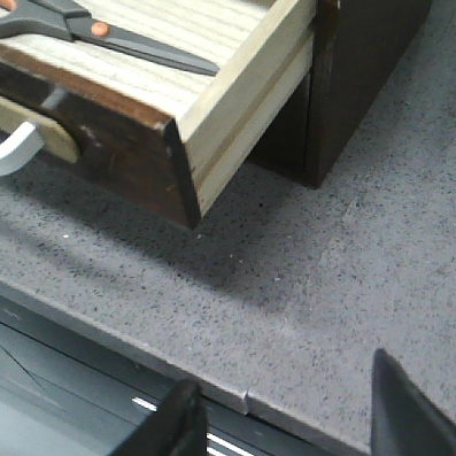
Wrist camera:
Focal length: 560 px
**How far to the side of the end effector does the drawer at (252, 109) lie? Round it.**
left by 2 cm

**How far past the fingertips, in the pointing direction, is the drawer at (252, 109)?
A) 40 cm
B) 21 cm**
B

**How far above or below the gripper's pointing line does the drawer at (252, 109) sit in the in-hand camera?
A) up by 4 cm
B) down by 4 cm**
A

